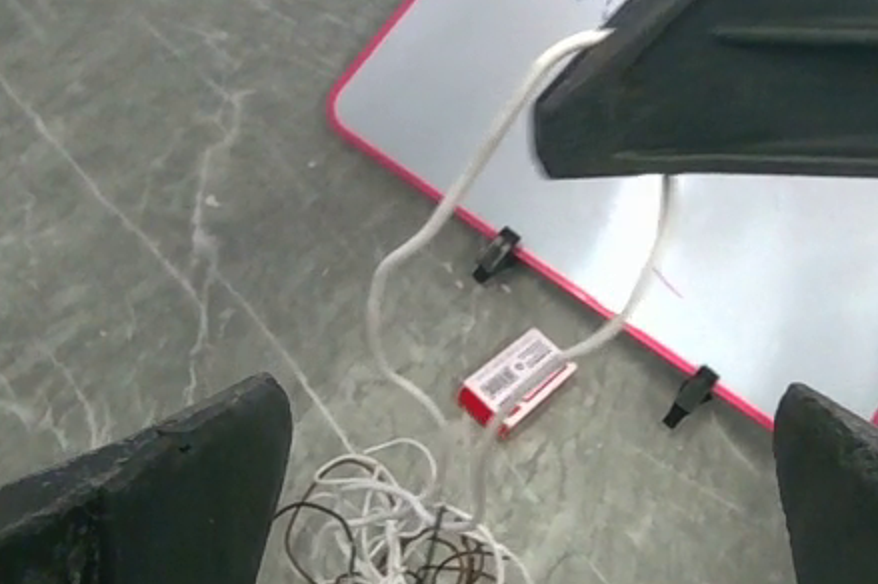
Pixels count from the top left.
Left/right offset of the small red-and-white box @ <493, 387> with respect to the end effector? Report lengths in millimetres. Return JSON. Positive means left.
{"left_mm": 36}
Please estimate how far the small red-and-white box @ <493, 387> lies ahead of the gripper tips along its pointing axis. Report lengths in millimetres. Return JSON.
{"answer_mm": 188}
